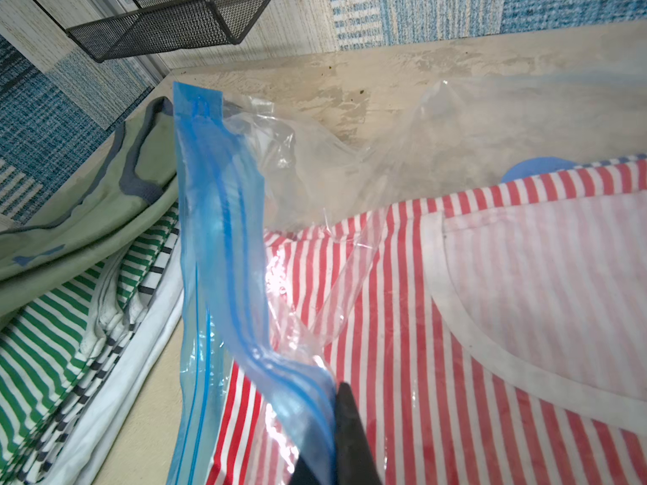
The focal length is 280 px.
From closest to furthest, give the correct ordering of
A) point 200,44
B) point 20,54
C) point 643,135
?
point 643,135 → point 200,44 → point 20,54

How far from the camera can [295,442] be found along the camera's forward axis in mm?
76

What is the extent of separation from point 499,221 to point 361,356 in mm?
112

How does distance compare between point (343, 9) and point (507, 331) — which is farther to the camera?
point (343, 9)

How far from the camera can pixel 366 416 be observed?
0.151 meters

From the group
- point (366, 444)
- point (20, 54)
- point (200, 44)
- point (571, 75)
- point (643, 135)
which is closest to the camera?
point (366, 444)

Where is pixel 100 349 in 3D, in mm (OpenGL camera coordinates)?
(-169, -75, -221)

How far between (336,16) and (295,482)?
17.58 inches

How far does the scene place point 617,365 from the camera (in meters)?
0.122

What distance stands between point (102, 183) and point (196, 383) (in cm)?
24.7

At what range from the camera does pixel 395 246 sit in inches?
7.31

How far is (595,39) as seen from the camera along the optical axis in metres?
0.252

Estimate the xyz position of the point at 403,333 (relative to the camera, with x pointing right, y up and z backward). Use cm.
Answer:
(4.7, -4.9, -16.4)

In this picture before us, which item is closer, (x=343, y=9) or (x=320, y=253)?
(x=320, y=253)

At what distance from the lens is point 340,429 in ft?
0.244

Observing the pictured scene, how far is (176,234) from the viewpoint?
277 millimetres

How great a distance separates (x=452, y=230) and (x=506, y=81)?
0.184m

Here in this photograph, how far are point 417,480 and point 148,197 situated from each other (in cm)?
28.2

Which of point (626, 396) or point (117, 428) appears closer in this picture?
point (626, 396)

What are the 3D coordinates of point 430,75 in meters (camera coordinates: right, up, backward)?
(0.118, 0.170, -0.306)

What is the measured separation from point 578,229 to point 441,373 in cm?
10.4

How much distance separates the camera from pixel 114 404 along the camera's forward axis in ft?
0.700

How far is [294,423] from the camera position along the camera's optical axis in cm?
8.2
